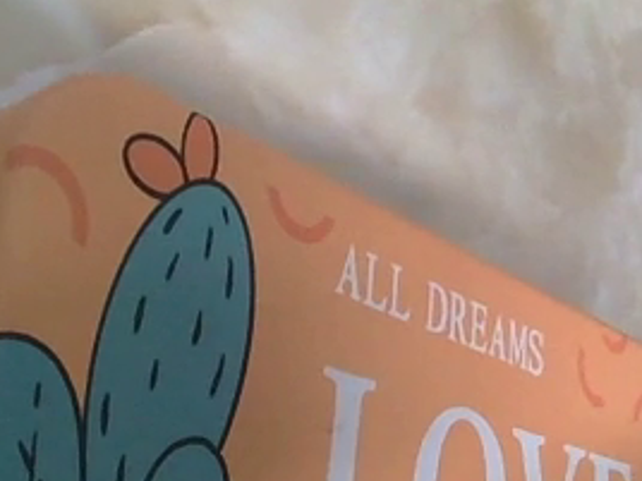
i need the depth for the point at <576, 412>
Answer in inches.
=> ~6.3 inches
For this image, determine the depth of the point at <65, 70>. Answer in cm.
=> ~18.8 centimeters
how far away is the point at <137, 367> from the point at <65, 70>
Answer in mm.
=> ~107 millimeters
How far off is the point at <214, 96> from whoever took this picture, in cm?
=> ~21.5 centimeters
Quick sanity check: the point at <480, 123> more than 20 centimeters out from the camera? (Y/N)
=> Y
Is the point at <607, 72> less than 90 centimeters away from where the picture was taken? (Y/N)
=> Y
